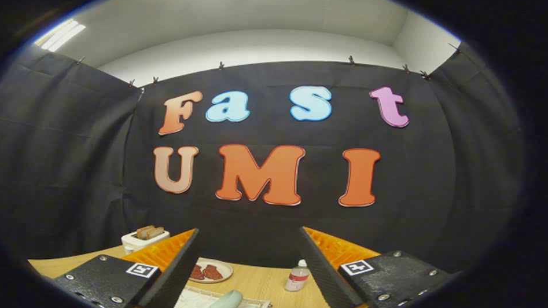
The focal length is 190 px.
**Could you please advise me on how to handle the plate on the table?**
Please hold the plate by its rim and keep it level so that the items on it don't slide off.

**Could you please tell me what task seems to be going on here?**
A two-fingered gripper seems to be getting ready to handle the items on a tabletop, though the exact task isn't clear.

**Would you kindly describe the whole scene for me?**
A gripper with two orange-and-black fingers reaches over a light wooden table holding a small bottle, a plate with reddish-brown items and a white container with brown items. Behind the table, a black curtain displays large colorful letters spelling "Fast UMI". A white wall and a ceiling light can be seen above the curtain.

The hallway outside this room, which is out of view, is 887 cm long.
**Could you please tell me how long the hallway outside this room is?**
The hallway outside this room is 887 cm long.

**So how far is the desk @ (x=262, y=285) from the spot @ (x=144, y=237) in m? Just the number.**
0.519

